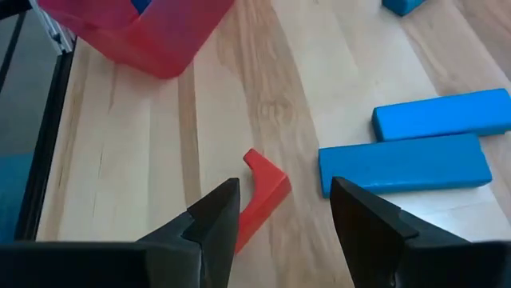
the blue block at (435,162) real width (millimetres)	29
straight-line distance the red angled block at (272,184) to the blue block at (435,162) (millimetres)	94
